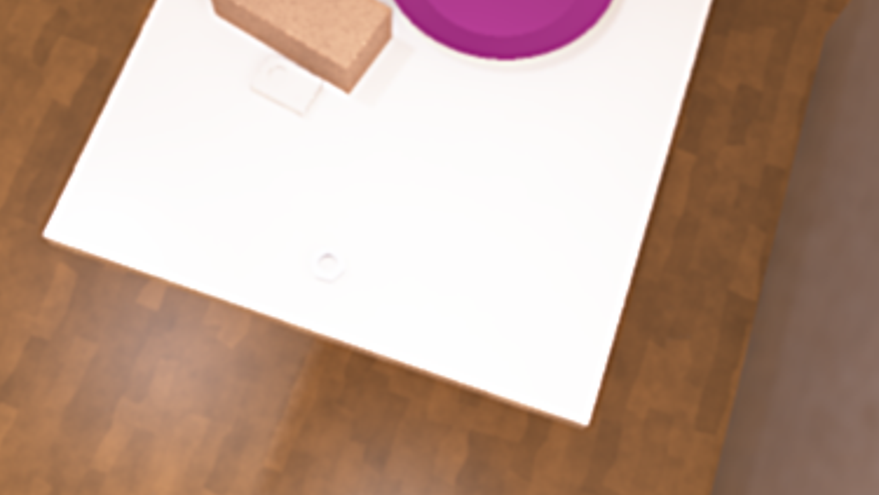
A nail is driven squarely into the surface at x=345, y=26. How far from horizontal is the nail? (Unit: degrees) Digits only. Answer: 90
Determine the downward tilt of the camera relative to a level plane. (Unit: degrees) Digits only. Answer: 71
